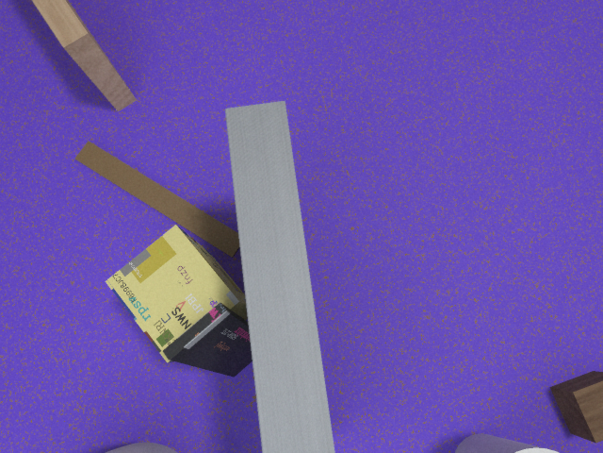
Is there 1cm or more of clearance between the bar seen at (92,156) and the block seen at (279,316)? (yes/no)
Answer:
Yes
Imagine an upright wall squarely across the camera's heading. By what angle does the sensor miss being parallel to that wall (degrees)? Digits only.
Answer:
77
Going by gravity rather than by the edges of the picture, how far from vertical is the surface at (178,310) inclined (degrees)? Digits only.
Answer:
90
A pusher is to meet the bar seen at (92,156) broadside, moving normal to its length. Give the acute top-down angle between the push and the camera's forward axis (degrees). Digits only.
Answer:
32
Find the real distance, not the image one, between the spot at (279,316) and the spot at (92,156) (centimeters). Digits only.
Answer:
31
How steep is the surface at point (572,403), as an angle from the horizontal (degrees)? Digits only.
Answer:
89
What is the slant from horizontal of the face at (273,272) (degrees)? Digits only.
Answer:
0
